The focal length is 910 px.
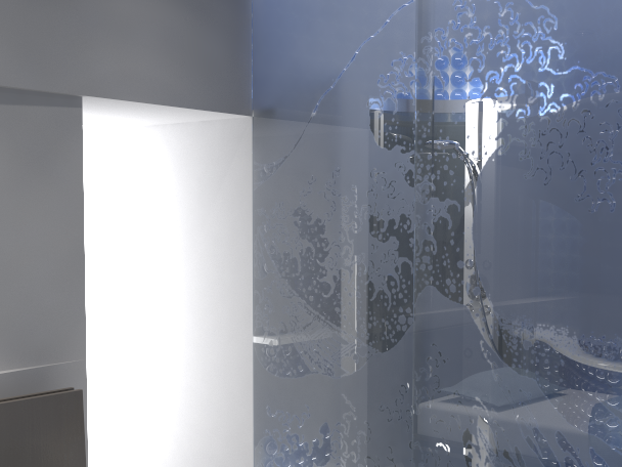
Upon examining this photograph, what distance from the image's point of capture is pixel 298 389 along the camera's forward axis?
4.37 metres

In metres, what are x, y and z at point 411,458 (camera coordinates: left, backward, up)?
(-0.44, -3.90, -0.98)

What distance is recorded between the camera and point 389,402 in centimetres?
398

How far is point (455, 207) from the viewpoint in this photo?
3701 mm

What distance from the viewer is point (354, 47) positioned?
4.09m

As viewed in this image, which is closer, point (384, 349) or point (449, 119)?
point (449, 119)

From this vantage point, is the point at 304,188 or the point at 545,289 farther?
the point at 304,188

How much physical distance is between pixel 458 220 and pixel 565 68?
0.74 metres

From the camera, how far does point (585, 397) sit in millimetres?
3310

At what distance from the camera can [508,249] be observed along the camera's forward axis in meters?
3.53

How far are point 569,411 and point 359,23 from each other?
191 cm

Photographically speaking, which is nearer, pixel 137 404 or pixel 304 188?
pixel 304 188

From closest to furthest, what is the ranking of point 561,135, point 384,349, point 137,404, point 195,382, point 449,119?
1. point 561,135
2. point 449,119
3. point 384,349
4. point 195,382
5. point 137,404

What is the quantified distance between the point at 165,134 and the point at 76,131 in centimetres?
121

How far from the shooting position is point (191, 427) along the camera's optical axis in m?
4.95

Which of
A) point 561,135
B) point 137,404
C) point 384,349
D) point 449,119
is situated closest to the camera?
point 561,135

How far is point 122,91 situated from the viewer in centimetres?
399

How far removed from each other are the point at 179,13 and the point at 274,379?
178cm

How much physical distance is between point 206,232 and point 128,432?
1.37m

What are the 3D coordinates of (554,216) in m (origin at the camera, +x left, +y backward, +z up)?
(-0.93, -3.39, 0.06)

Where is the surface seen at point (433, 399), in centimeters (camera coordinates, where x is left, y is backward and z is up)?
(-52, -379, -70)

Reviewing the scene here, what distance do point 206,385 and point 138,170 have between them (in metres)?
1.28

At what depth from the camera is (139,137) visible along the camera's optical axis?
5.21 meters
